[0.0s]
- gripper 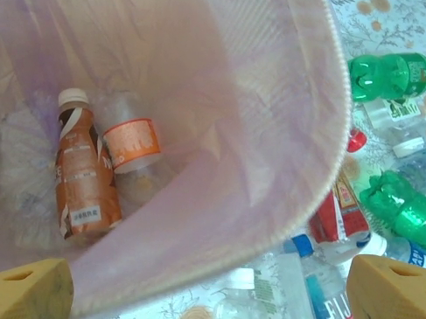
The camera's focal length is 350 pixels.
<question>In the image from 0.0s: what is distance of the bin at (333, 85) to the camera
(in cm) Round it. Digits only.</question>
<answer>15</answer>
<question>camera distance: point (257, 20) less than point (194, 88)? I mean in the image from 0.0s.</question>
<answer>Yes</answer>
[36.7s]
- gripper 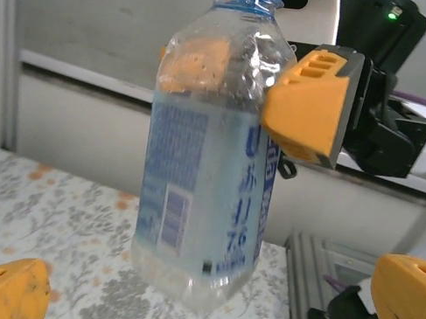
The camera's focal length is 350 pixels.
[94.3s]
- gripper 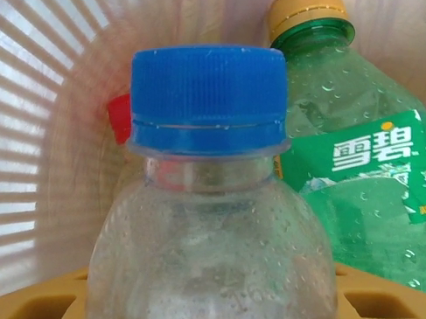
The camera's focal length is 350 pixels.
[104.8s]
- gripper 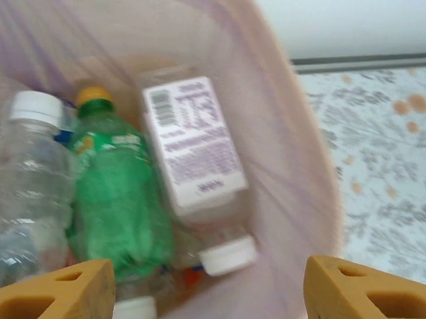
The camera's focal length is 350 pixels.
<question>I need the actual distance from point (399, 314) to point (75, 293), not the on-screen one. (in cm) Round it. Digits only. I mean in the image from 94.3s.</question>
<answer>6</answer>
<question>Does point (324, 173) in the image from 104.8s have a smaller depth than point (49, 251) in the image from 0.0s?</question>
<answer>Yes</answer>
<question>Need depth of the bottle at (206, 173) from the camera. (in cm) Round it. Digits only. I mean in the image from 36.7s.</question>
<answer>14</answer>
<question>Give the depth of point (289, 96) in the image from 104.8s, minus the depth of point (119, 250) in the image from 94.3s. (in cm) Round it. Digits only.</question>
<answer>13</answer>
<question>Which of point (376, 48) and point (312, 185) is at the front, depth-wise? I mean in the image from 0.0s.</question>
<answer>point (312, 185)</answer>
